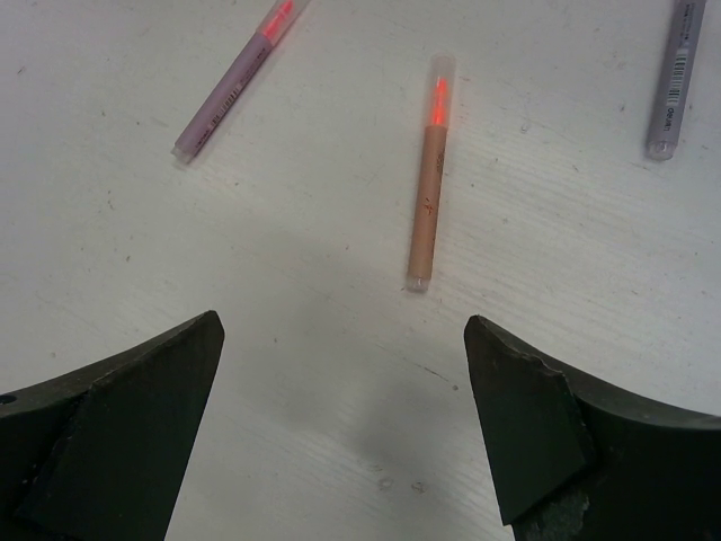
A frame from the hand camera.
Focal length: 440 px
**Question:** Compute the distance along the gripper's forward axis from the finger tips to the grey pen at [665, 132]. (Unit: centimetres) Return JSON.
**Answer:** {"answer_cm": 9.7}

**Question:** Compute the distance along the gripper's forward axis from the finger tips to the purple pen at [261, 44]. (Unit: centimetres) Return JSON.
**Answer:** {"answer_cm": 16.6}

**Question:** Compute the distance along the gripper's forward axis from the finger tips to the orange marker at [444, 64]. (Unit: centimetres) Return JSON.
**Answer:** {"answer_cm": 14.9}

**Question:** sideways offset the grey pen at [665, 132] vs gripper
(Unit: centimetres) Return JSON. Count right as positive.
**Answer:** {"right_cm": 14.5}

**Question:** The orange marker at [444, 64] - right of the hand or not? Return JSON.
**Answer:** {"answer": true}

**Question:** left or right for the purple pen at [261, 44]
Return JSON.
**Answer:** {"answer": "left"}

